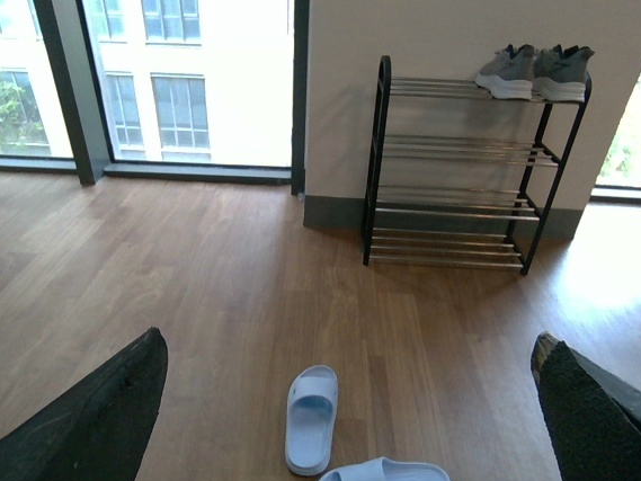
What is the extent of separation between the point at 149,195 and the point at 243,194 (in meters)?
0.328

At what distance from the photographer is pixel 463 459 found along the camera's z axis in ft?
2.421

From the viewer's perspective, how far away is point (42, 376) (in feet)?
2.756

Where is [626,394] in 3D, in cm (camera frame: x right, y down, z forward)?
(5.3, 2.7, 7.9)

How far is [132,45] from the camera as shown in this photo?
171.2 centimetres

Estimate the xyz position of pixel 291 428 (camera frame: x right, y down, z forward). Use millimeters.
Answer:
(-49, 312, 735)

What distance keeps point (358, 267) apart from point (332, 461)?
22.34 inches

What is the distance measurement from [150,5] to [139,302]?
1193mm

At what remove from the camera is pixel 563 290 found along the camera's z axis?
3.787 feet

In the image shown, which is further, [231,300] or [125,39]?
[125,39]

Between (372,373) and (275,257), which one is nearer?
(372,373)

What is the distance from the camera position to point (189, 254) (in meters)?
1.233

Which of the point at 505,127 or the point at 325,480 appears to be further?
the point at 505,127

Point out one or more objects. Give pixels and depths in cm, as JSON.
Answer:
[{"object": "grey sneakers", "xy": [533, 73], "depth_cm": 98.3}]

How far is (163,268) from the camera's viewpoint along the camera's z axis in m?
1.169

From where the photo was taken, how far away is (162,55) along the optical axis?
5.674 feet

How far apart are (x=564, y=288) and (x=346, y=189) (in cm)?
64.8

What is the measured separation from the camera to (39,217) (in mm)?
1389
